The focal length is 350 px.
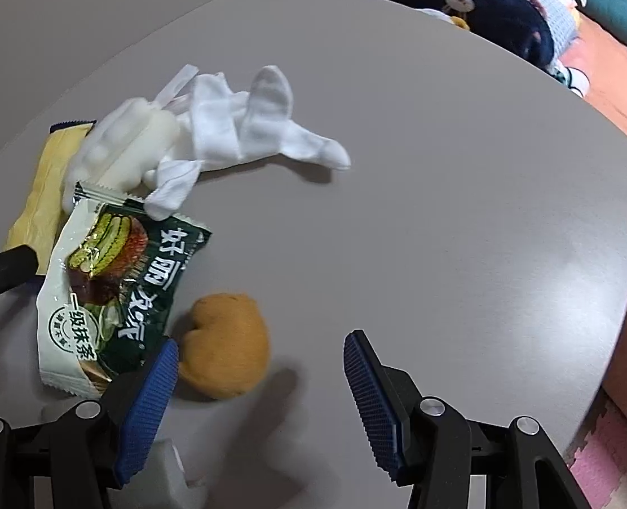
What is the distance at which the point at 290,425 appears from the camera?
0.443 feet

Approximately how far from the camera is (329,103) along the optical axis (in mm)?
220

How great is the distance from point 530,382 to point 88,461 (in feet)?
0.572

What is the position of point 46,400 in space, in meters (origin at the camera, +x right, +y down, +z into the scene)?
(-0.144, 0.083, 0.137)

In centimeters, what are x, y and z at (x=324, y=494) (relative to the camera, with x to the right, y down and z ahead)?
(0.9, 10.1, 12.1)

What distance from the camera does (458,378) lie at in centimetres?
14.0

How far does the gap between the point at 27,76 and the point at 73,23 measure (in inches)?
2.87

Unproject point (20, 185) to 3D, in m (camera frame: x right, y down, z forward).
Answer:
(-0.248, -0.061, 0.213)

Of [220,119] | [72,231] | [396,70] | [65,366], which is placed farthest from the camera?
[396,70]

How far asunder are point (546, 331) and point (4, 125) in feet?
1.574

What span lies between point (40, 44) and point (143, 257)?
29.2cm

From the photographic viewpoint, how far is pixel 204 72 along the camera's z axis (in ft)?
0.820

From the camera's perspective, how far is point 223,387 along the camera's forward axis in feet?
0.399

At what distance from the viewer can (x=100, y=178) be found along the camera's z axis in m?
0.160

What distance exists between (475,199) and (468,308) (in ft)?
0.211

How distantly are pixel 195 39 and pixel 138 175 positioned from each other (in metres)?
0.202

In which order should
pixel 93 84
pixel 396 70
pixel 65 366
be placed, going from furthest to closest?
1. pixel 93 84
2. pixel 396 70
3. pixel 65 366

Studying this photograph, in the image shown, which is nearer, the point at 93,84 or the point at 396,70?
the point at 396,70

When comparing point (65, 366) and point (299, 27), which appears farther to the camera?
point (299, 27)

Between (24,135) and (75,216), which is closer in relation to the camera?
(75,216)

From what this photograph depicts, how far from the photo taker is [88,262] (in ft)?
0.457

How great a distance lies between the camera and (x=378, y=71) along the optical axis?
23.5 cm

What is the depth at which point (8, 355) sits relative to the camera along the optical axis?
0.148 meters
